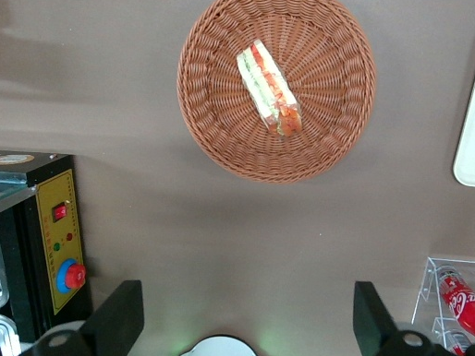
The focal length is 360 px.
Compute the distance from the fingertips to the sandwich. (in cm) 35.5
